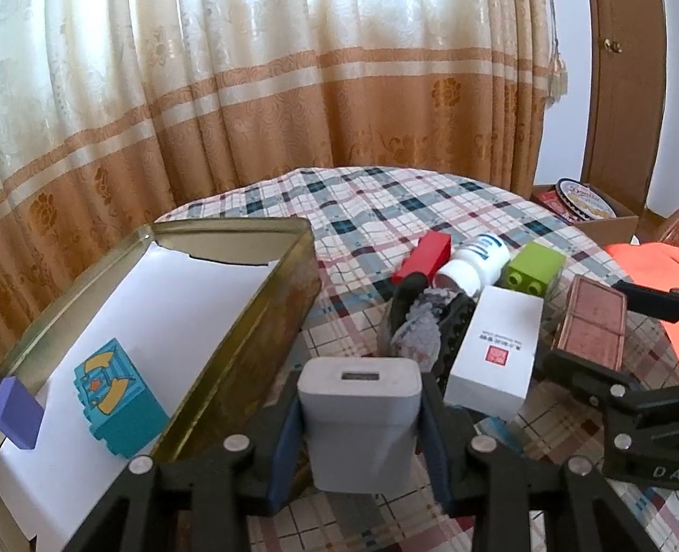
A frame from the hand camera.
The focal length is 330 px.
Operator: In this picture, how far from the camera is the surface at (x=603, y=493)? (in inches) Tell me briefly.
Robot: About 1.7in.
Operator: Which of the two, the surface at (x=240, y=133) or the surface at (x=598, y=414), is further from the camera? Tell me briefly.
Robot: Looks like the surface at (x=240, y=133).
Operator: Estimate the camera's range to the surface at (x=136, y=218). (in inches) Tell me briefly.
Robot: The camera is 23.8in from the surface at (x=136, y=218).
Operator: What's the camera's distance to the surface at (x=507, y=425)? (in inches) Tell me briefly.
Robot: Around 5.5in.
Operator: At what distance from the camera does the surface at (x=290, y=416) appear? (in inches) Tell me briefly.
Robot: That's 3.5in.
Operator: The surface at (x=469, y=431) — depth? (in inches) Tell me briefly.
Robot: Looks like 3.1in.
